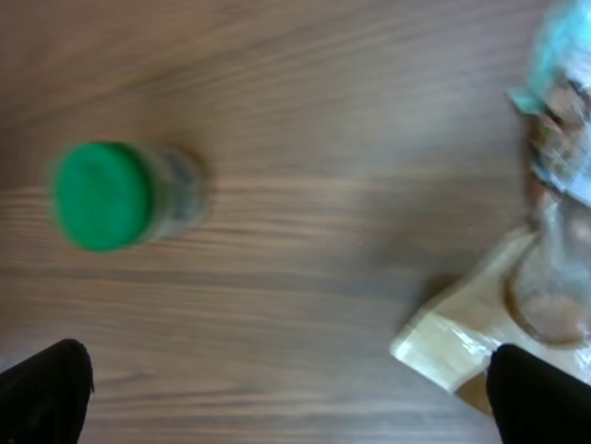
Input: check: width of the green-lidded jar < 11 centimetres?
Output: yes
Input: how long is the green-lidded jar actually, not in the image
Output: 9.7 centimetres
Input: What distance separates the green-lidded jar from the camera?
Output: 23.6 centimetres
